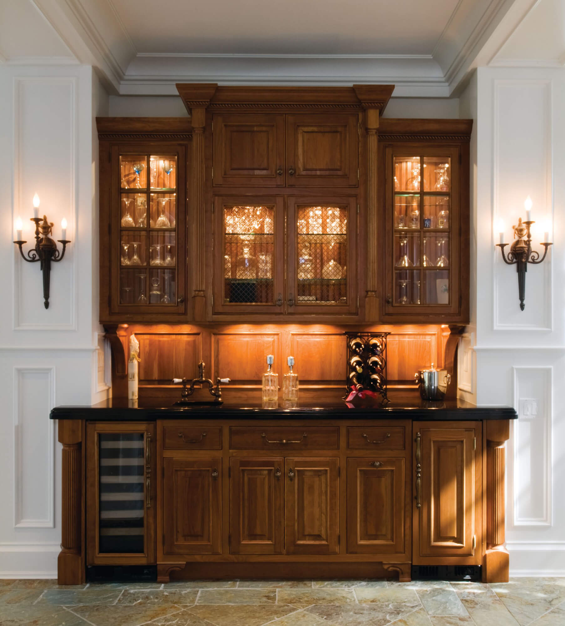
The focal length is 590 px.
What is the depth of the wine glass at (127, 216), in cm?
363.5
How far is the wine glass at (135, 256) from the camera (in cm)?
363.1
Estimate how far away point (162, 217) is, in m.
3.635
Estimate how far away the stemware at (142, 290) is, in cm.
362.9
